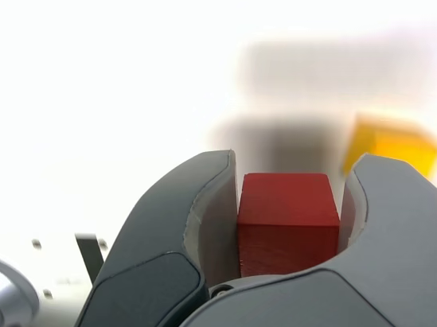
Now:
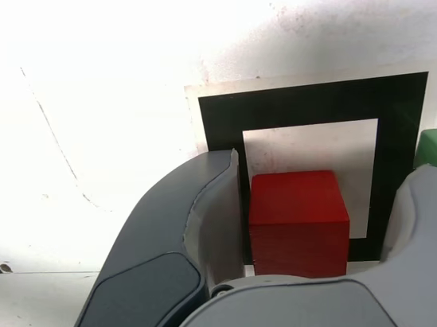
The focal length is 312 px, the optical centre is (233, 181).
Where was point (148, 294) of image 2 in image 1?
on the gripper
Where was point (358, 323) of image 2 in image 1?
on the gripper
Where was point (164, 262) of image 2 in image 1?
on the gripper
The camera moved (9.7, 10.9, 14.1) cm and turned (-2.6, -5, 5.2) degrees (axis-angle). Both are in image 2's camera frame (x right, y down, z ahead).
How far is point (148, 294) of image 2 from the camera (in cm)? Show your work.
In image 1: it moves with the camera, so can't triangulate
Depth by eye ≈ 6.7 cm
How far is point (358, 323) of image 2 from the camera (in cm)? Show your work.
In image 1: it moves with the camera, so can't triangulate
Depth by eye ≈ 5.2 cm
